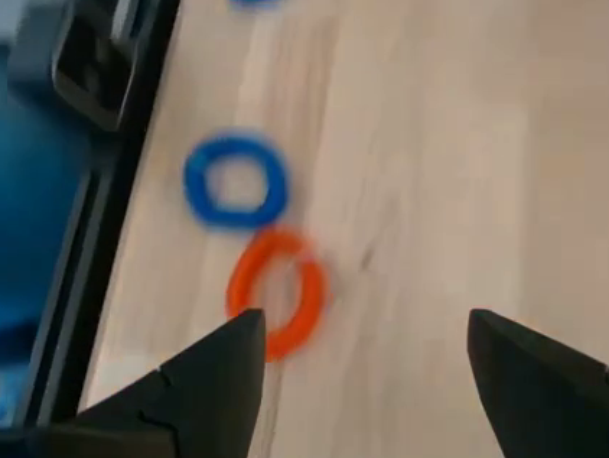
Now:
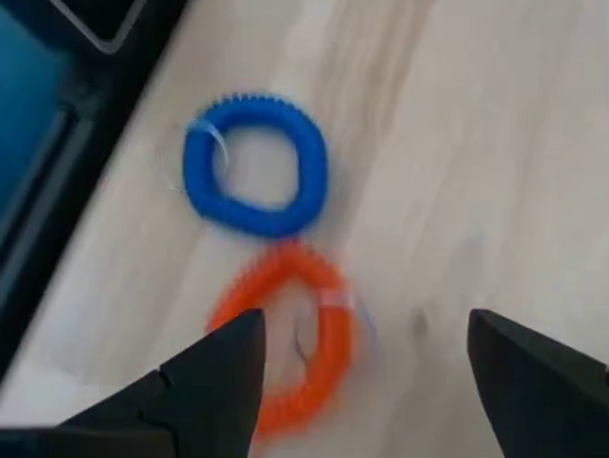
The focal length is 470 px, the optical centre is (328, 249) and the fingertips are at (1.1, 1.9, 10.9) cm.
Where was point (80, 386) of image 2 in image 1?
[145, 361]
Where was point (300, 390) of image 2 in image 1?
[296, 321]
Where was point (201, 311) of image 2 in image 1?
[221, 287]
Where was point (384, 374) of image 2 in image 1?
[349, 302]
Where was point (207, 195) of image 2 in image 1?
[206, 208]
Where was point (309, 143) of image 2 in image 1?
[269, 160]
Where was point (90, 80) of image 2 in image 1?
[103, 148]
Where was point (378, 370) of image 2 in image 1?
[344, 299]
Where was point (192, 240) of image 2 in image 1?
[202, 239]
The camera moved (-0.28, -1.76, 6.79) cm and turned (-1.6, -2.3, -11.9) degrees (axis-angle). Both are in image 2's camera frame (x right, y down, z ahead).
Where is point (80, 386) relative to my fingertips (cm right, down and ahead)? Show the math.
Same point in image 1: (145, 361)
Lens distortion: small
Without the rotation = (145, 361) rotated by (1.6, 2.3, 11.9) degrees = (150, 308)
Shift in y = 308 - 386 = -78 px
Pixels from centre = 308 - 249 = 59 px
Depth = (focal length × move down - pixels from centre × move ahead) / shift = (470 × (-1.76) - 59 × 6.79) / (-78) = (-827.2 - 400.61) / (-78) = -1227.81 / (-78) = 15.7 cm
Right of the camera = (x - centre x) × depth / focal length = (80 - 328) × 15.7 / 470 = -8.3 cm
Down from the camera = (y - centre y) × depth / focal length = (386 - 249) × 15.7 / 470 = 4.6 cm
Offset = (right, down, depth) - fingertips = (-8.3, 4.6, 15.7) - (1.1, 1.9, 10.9) = (-9.4, 2.7, 4.8) cm
Between the fingers? no
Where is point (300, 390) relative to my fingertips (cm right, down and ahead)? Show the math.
Same point in image 1: (296, 321)
Lens distortion: small
Without the rotation = (296, 321) rotated by (1.6, 2.3, 11.9) degrees = (302, 301)
Shift in y = 301 - 390 = -89 px
Pixels from centre = 301 - 249 = 52 px
Depth = (focal length × move down - pixels from centre × move ahead) / shift = (470 × (-1.76) - 52 × 6.79) / (-89) = (-827.2 - 353.08) / (-89) = -1180.28 / (-89) = 13.3 cm
Right of the camera = (x - centre x) × depth / focal length = (300 - 328) × 13.3 / 470 = -0.8 cm
Down from the camera = (y - centre y) × depth / focal length = (390 - 249) × 13.3 / 470 = 4.0 cm
Offset = (right, down, depth) - fingertips = (-0.8, 4.0, 13.3) - (1.1, 1.9, 10.9) = (-1.9, 2.1, 2.4) cm
Between the fingers? no
